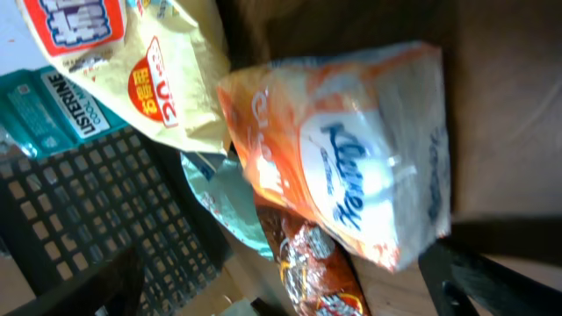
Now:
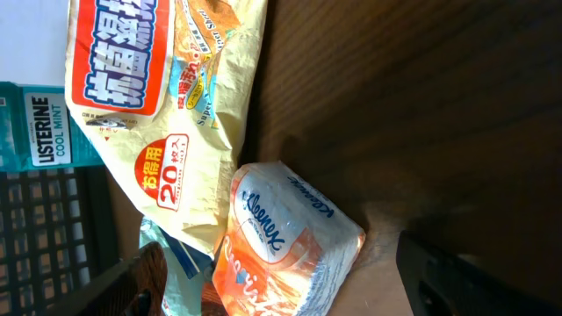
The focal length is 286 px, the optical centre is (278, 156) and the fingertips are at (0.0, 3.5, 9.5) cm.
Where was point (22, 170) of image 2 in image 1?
[77, 145]
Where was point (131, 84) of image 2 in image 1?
[90, 14]
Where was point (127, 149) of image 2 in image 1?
[116, 82]
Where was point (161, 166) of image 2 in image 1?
[152, 86]
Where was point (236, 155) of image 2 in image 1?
[216, 40]
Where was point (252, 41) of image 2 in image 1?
out of view
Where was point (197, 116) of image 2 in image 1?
[155, 10]
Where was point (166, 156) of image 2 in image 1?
[153, 74]
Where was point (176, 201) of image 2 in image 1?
[175, 113]
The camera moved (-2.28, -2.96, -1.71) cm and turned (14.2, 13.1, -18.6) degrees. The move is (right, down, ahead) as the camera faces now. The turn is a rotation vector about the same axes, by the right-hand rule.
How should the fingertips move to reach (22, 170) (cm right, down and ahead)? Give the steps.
In image 1: (77, 145)
Lens distortion: small
With the camera's turn undone = (77, 145) rotated by (-14.2, -13.1, 18.6) degrees = (-32, 131)
Disparity in x = -32 − 22 = -54 px
Pixels from centre = -32 − 278 = -310 px
Depth = (focal length × move right − pixels from centre × move ahead) ÷ disparity = (286 × (-2.28) − (-310) × (-1.71)) ÷ (-54) = (-652.08 − 530.1) ÷ (-54) = -1182.18 ÷ (-54) = 21.9 cm
Right of the camera ≈ -19.9 cm
Down from the camera ≈ 1.1 cm
Offset = (right, down, depth) − fingertips = (-19.9, 1.1, 21.9) − (0.0, 3.5, 9.5) = (-19.9, -2.4, 12.4) cm
Between the fingers? no
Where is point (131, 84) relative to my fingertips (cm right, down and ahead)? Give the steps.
In image 1: (90, 14)
Lens distortion: small
With the camera's turn undone = (90, 14) rotated by (-14.2, -13.1, 18.6) degrees = (63, 14)
Disparity in y = 14 − 84 = -70 px
Pixels from centre = 14 − 156 = -142 px
Depth = (focal length × move down − pixels from centre × move ahead) ÷ disparity = (286 × (-2.96) − (-142) × (-1.71)) ÷ (-70) = (-846.56 − 242.82) ÷ (-70) = -1089.38 ÷ (-70) = 15.6 cm
Right of the camera = (x − centre x) × depth ÷ focal length = (131 − 278) × 15.6 ÷ 286 = -8.0 cm
Down from the camera = (y − centre y) × depth ÷ focal length = (84 − 156) × 15.6 ÷ 286 = -3.9 cm
Offset = (right, down, depth) − fingertips = (-8.0, -3.9, 15.6) − (0.0, 3.5, 9.5) = (-8.0, -7.4, 6.1) cm
Between the fingers? no
